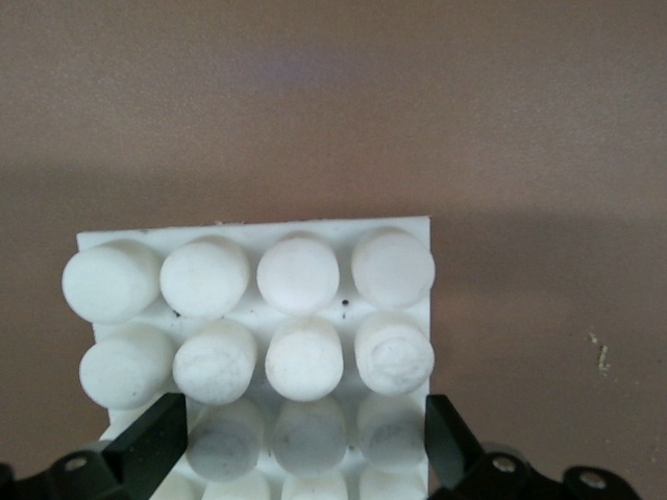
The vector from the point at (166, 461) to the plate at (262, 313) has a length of 58 mm.
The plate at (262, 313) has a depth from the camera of 153 mm.
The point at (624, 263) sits 157 mm from the camera.
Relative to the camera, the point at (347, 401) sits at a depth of 161 mm.
